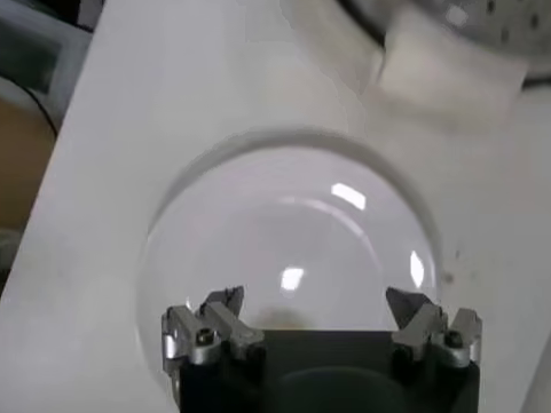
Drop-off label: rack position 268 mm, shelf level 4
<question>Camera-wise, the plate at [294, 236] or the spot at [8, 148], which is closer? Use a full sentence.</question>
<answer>In the depth comparison of the plate at [294, 236] and the spot at [8, 148], the closer one is the plate at [294, 236].</answer>
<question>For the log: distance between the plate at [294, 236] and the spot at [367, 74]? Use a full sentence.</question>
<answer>Going straight from the plate at [294, 236] to the spot at [367, 74] covers 18.9 cm.</answer>
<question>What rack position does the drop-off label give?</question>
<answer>The label gives a rack position of 268 mm.</answer>
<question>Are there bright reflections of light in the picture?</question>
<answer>Yes, there are.</answer>
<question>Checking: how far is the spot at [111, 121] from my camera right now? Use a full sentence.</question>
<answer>The camera is separated from the spot at [111, 121] by 39.1 cm.</answer>
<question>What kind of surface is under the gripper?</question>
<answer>It is a plain white tabletop with a few faint marks.</answer>
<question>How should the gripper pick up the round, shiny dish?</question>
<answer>Grip it gently by the rim and keep it level so it doesn't slip or chip.</answer>
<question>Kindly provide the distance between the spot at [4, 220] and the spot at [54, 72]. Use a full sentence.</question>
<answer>From the spot at [4, 220] to the spot at [54, 72] it is 48.0 cm.</answer>
